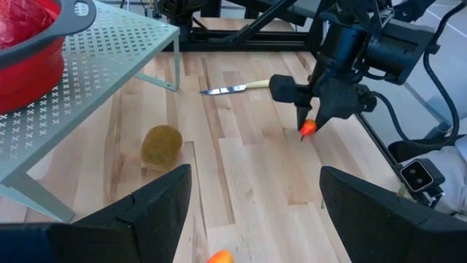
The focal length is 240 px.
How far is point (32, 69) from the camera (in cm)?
21.3
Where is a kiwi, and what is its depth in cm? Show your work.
Pixel: (163, 142)
Edges: (154, 169), (168, 126)
Size in the image = sqrt((168 - 154)^2 + (169 - 126)^2) = 45 px
Real size ≈ 7.0 cm
Depth = focal length * real size / size in the image = 240 * 7.0 / 45 = 37.3 cm
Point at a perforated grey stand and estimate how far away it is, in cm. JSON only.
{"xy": [109, 51], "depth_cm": 32.7}
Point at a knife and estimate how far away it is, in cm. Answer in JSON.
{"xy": [255, 84], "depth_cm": 53.0}
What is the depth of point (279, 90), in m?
0.387
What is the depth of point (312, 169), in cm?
41.6
